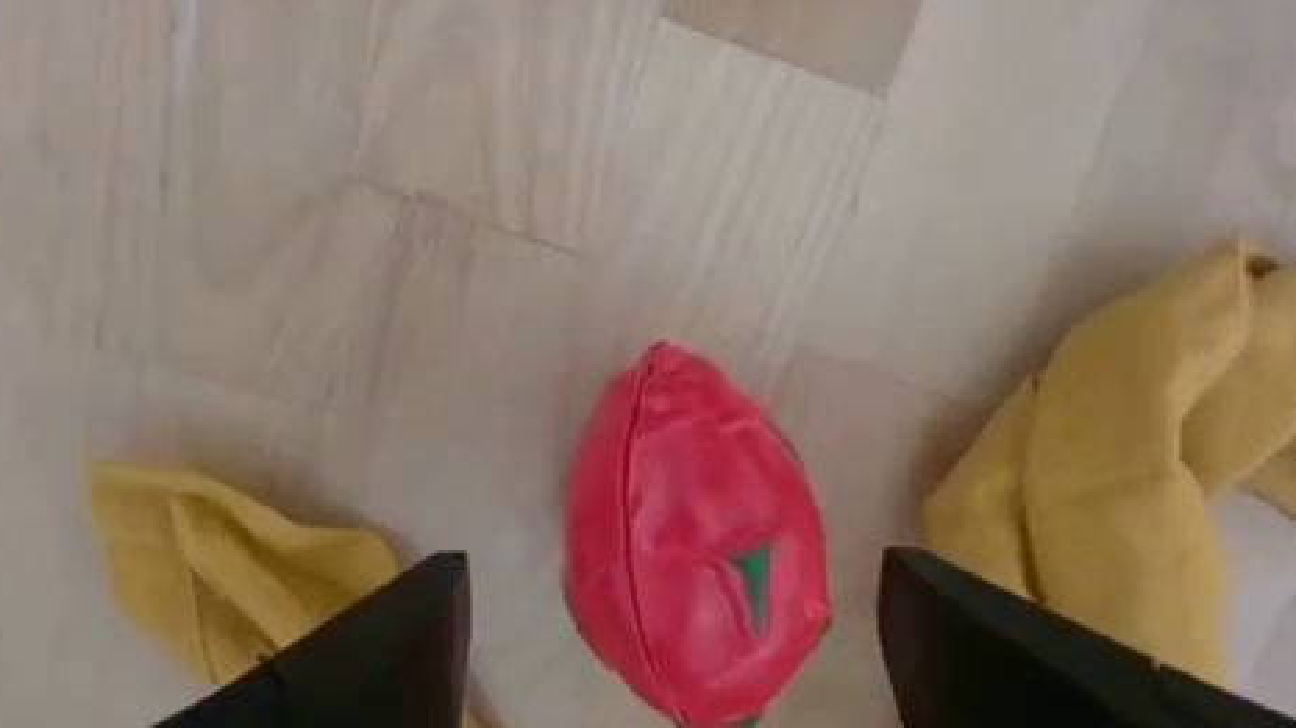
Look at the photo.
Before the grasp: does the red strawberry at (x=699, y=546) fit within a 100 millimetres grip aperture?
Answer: Yes.
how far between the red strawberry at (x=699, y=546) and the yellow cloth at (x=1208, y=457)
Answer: ~107 millimetres.
